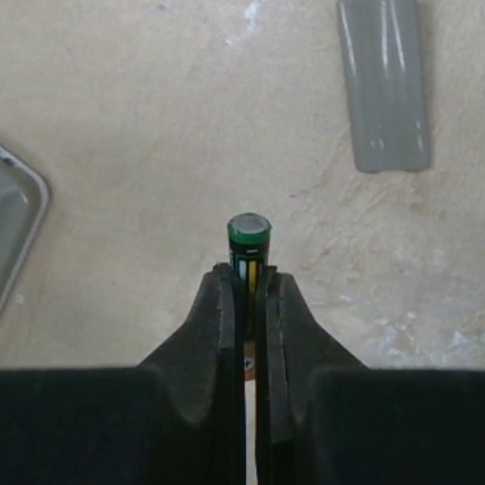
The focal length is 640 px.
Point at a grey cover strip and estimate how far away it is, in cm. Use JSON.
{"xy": [386, 81], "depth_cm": 19.5}
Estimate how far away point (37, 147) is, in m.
0.25
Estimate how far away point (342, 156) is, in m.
0.21
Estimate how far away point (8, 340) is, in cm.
27.7
